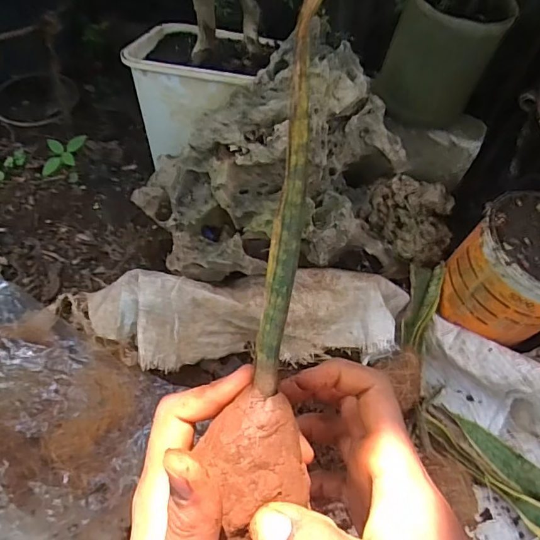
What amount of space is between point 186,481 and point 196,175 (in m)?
0.577

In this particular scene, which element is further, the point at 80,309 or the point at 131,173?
the point at 131,173

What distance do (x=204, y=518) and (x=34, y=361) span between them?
565mm

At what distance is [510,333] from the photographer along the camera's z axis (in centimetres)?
69.3

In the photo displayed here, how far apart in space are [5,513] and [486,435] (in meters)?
0.653

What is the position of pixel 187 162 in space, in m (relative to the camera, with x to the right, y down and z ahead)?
(-0.119, -0.157, 0.674)

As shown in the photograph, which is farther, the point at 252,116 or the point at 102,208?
the point at 102,208

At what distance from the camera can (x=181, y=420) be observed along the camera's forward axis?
21.6 cm

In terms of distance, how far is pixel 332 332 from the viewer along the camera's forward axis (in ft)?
2.325

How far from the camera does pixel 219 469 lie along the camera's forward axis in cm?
19.7

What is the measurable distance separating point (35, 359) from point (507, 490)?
2.293 feet

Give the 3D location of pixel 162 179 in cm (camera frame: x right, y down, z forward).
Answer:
(-16.6, -13.9, 71.4)

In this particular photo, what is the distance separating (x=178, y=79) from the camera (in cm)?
73.0

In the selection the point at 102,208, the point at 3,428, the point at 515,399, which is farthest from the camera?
the point at 102,208

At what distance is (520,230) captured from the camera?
2.128ft

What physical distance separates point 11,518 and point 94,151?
65.9cm

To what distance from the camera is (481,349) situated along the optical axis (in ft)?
2.295

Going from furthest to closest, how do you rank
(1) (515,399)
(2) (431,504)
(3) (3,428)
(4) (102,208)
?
1. (4) (102,208)
2. (1) (515,399)
3. (3) (3,428)
4. (2) (431,504)

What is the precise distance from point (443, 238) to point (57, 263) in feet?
2.255

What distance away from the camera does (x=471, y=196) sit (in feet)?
3.218

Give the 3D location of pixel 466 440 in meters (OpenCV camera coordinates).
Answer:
(0.298, 0.258, 0.703)

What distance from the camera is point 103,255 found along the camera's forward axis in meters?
0.837

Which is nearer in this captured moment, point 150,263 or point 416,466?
point 416,466
